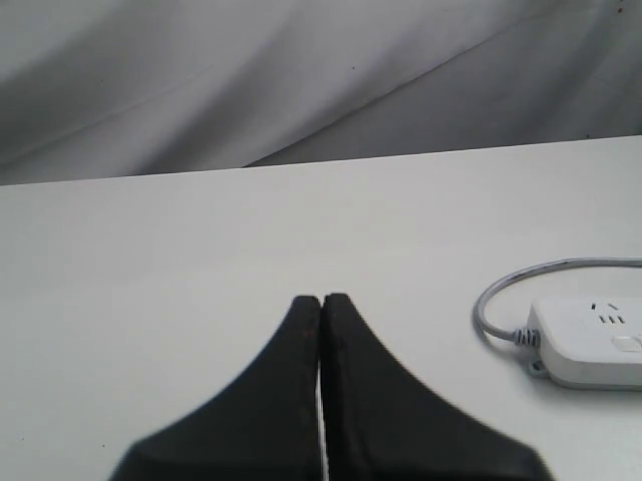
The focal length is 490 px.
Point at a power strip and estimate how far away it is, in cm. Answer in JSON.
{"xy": [589, 350], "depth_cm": 32.4}
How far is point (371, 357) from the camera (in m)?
0.09
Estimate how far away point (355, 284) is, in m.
0.45
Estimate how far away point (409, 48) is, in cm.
91.1
